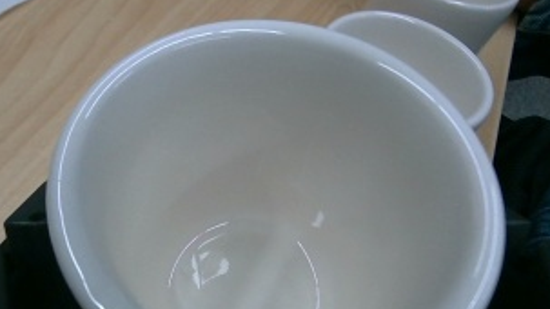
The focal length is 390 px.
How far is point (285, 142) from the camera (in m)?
0.11
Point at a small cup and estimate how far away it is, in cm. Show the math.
Pixel: (400, 33)
Opposite edges: (361, 11), (493, 102)
Span in pixels = √((493 − 361)² + (102 − 11)²) = 160 px
True span ≈ 5.8 cm
Distance from the camera = focal length × true span / span in pixels = 390 × 5.8 / 160 = 14.1 cm
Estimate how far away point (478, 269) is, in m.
0.07
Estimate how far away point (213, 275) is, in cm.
11.6
